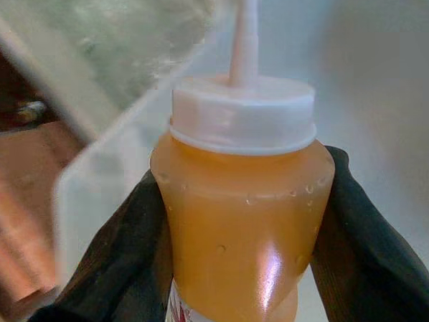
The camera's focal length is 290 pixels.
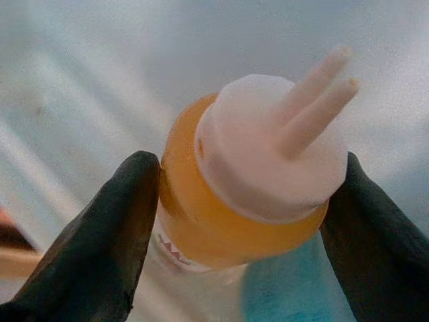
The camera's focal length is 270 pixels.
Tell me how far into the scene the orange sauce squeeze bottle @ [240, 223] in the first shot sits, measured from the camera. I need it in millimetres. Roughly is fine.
Around 60 mm.
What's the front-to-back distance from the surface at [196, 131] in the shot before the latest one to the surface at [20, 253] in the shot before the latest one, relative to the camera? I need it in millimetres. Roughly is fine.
Around 287 mm.
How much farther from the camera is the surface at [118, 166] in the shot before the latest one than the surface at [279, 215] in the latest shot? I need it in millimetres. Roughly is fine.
186 mm.
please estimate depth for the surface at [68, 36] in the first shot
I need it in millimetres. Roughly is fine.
Around 464 mm.
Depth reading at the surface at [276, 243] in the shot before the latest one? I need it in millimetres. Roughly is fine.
Around 64 mm.
